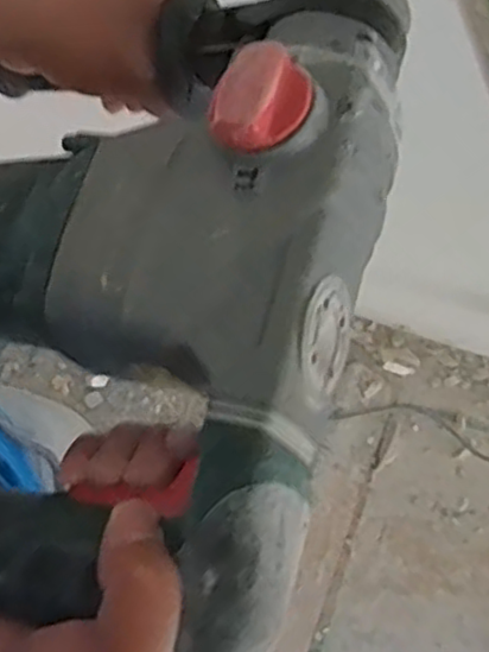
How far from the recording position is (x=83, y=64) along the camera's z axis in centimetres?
36.1

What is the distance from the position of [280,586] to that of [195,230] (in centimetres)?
12.6

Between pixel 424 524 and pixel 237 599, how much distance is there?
1.22 m

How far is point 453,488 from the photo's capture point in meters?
1.42

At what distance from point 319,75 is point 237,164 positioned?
0.05 meters

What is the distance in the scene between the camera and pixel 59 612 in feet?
0.89

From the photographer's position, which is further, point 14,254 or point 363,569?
point 363,569

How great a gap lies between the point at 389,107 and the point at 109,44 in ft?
0.44

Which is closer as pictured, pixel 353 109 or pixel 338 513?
pixel 353 109

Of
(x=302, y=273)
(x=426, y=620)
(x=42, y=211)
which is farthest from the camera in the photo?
(x=426, y=620)

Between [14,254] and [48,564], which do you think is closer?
[48,564]

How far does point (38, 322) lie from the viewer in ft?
1.04

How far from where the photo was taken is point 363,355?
143.5 cm

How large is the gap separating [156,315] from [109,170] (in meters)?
0.07

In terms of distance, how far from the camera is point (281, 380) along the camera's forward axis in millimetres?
267

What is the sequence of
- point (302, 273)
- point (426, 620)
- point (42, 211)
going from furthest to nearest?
point (426, 620) > point (42, 211) > point (302, 273)

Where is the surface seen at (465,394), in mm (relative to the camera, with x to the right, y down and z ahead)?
(401, 123, 1454)

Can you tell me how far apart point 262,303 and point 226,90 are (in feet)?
0.26

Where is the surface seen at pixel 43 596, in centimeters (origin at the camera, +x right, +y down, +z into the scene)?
(-7.0, 9.3, 27.6)

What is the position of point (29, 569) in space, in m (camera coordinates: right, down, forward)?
(-0.077, 0.086, 0.283)

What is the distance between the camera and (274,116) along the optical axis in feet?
0.92

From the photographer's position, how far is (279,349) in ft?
0.89

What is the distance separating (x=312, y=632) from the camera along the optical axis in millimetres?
1358
